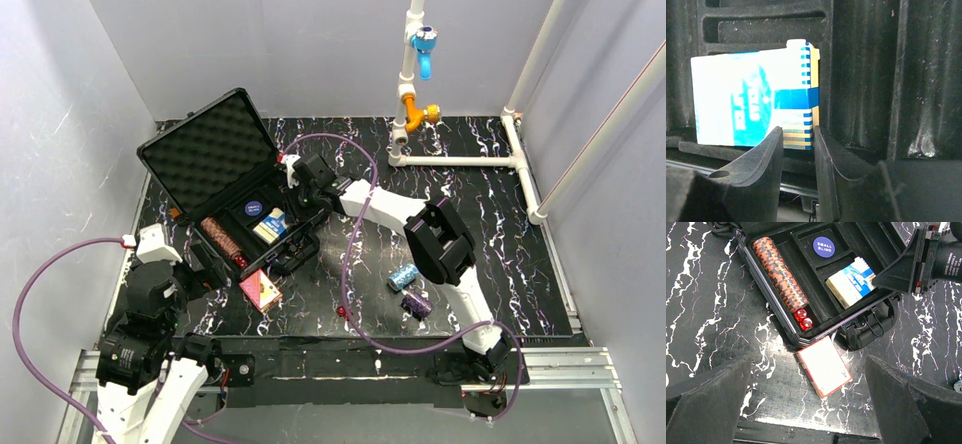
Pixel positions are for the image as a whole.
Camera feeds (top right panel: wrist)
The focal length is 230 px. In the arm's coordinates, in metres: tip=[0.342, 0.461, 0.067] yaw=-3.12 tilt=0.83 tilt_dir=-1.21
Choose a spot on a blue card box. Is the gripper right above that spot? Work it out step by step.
Blue card box: at (746, 102)
Spot straight below the gripper: (798, 129)
Error right in the picture ~ -0.036 m
Error up in the picture ~ 0.017 m
Picture right, in the arm's axes = (cos(yaw), sin(yaw)) = (cos(-3.12), sin(-3.12)) = (-1.000, -0.022)
Picture up, in the arm's axes = (-sin(yaw), cos(yaw)) = (0.022, -1.000)
Move = error right * picture right + error up * picture up = -0.036 * (-1.000, -0.022) + 0.017 * (0.022, -1.000) = (0.036, -0.016) m
Goal = tip + move = (0.342, 0.461) + (0.036, -0.016) = (0.378, 0.445) m
Length of the move = sqrt(0.036**2 + (-0.016)**2) = 0.039 m
Lined up (within 0.02 m)? 0.039 >= 0.02, so no
